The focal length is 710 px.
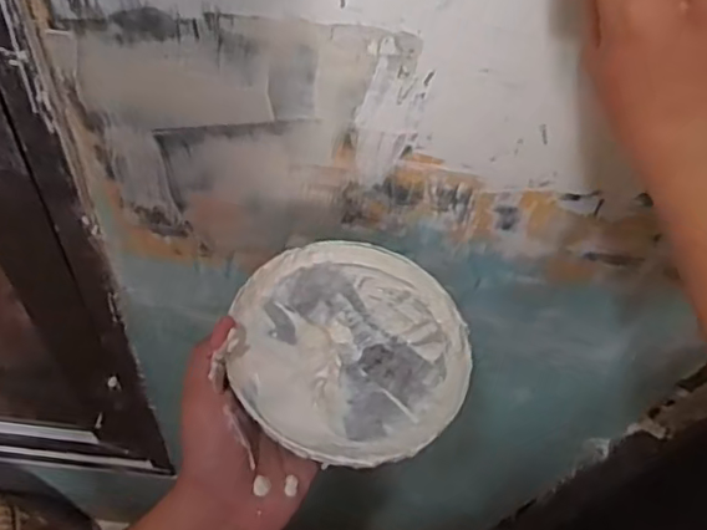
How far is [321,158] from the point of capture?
1.644 ft

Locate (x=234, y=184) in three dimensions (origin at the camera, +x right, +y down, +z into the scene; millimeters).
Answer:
(-90, -61, 535)

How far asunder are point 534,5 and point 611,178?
0.165 m

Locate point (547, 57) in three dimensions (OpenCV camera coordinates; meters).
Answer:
(0.112, -0.120, 0.419)

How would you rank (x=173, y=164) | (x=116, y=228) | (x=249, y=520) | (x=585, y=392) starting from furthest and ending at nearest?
(x=585, y=392) > (x=116, y=228) > (x=173, y=164) > (x=249, y=520)

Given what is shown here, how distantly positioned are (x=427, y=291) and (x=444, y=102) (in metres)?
0.123

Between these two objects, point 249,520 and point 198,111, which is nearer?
point 249,520

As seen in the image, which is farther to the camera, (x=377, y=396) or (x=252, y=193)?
(x=252, y=193)

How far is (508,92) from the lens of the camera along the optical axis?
1.461 feet

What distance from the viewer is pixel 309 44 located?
421mm

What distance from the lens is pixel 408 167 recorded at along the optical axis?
19.88 inches

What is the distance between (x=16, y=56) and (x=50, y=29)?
0.124 ft

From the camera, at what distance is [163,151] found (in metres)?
0.507

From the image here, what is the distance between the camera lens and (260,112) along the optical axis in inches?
18.42

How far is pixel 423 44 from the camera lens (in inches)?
16.34

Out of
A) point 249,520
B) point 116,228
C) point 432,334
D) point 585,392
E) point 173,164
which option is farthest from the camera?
point 585,392

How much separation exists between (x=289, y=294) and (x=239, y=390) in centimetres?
7.9

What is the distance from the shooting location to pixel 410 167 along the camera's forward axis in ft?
1.657

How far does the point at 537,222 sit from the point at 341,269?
0.527 ft

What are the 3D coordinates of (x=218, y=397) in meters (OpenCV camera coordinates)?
(-0.077, 0.076, 0.402)

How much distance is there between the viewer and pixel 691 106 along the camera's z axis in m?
0.332

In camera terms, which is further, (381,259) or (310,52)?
(381,259)

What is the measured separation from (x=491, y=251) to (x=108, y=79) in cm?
31.9
